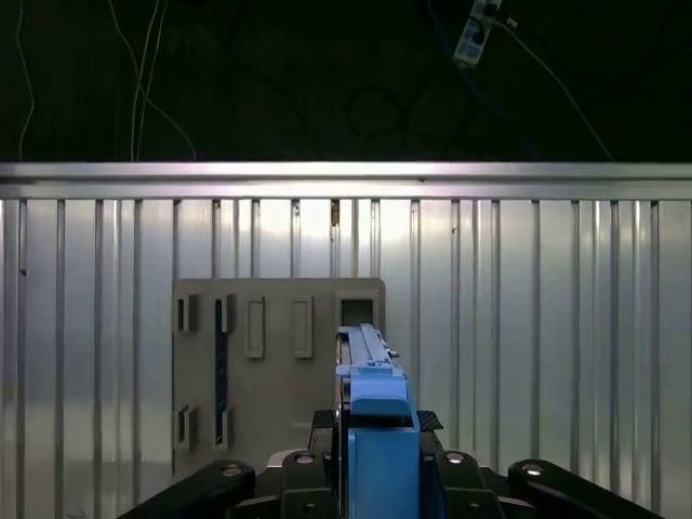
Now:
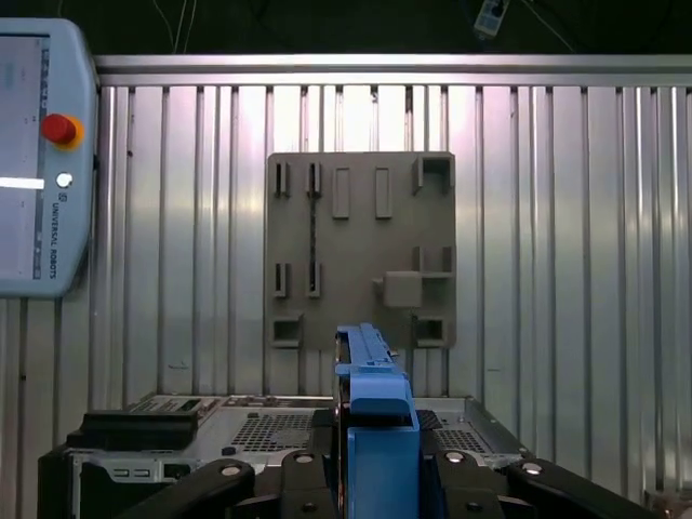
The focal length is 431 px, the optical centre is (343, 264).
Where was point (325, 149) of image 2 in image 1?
[240, 274]
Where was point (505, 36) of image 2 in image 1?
[487, 64]
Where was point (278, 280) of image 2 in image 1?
[181, 430]
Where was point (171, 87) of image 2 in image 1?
[66, 200]
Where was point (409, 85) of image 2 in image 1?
[335, 199]
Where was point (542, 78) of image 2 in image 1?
[488, 189]
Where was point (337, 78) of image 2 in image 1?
[254, 189]
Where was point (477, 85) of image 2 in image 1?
[413, 198]
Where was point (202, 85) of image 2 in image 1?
[101, 199]
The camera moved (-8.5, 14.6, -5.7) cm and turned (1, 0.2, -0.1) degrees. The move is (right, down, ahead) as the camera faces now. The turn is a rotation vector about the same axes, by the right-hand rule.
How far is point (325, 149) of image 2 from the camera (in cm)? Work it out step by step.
Same point in image 1: (240, 274)
Lens distortion: small
Without the rotation = (240, 274) rotated by (-1, -0.2, 0.1) degrees = (238, 281)
Shift in y = 281 - 149 = 132 px
Pixels from centre = 281 - 264 = 17 px
Depth = (focal length × move down - pixels from centre × move ahead) / shift = (431 × 14.6 - 17 × (-5.7)) / 132 = (6292.6 - (-96.9)) / 132 = 6389.5 / 132 = 48.4 cm
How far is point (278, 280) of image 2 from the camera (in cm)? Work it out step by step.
Same point in image 1: (181, 430)
Lens distortion: small
Without the rotation = (181, 430) rotated by (-1, -0.2, 0.1) degrees = (178, 439)
Shift in y = 439 - 280 = 159 px
Pixels from centre = 439 - 264 = 175 px
Depth = (focal length × move down - pixels from centre × move ahead) / shift = (431 × 14.6 - 175 × (-5.7)) / 159 = (6292.6 - (-997.5)) / 159 = 7290.1 / 159 = 45.8 cm
